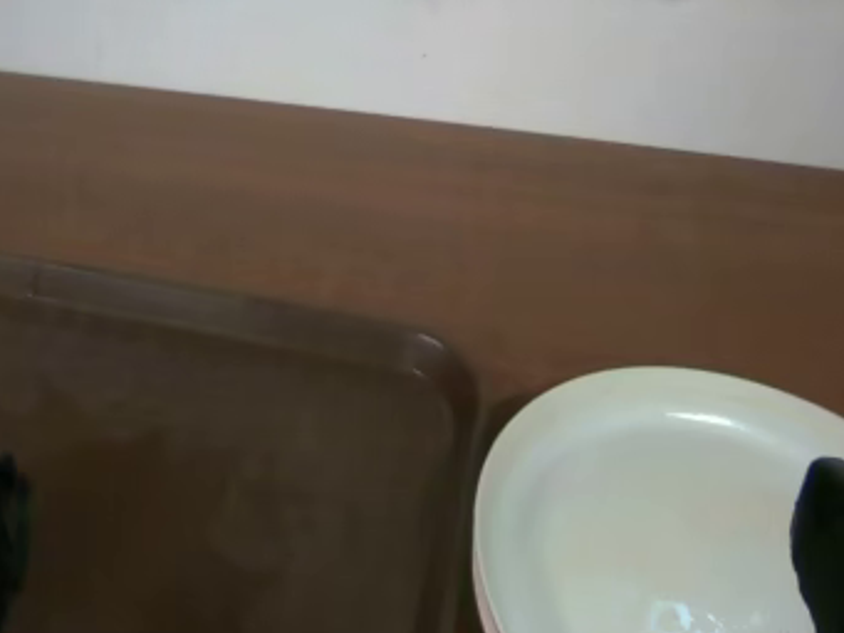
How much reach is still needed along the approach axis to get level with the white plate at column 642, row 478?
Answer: Approximately 172 millimeters.
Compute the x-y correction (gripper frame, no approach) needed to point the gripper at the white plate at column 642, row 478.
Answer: 92 millimeters right, 161 millimeters down.
